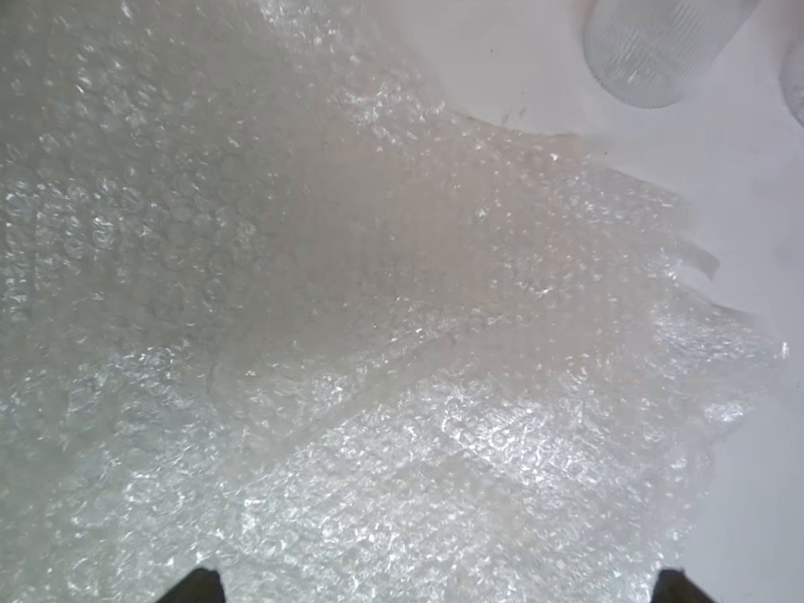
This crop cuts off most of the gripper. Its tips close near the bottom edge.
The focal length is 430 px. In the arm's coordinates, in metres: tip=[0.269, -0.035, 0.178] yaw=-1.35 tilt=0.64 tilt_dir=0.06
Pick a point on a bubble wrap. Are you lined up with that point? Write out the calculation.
Bubble wrap: pixel (251, 320)
Going straight down, the gripper lands at: (406, 488)
Offset right in the image: about -0.083 m
Offset up in the image: about 0.085 m
Image right, in the arm's axes = (cos(yaw), sin(yaw)) = (cos(-1.35), sin(-1.35)) = (0.219, -0.976)
Image up, in the arm's axes = (-sin(yaw), cos(yaw)) = (0.976, 0.219)
Move = offset right * image right + offset up * image up = -0.083 * (0.219, -0.976) + 0.085 * (0.976, 0.219) = (0.065, 0.100) m
Target = tip + move = (0.269, -0.035) + (0.065, 0.100) = (0.334, 0.065) m
Length of the move = sqrt(0.065^2 + 0.100^2) = 0.119 m
Lined up (within 0.02 m)? 0.119 >= 0.02, so no
